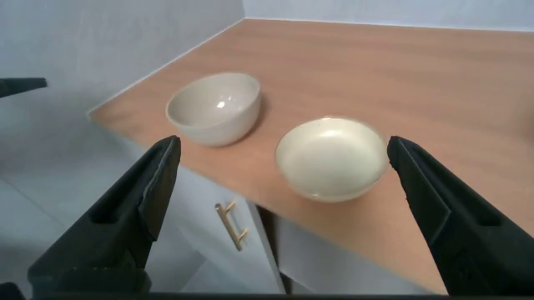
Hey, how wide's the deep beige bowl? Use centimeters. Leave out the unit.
14.4
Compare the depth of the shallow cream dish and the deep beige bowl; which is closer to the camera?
shallow cream dish
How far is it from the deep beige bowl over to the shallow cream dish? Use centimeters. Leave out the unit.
23.3
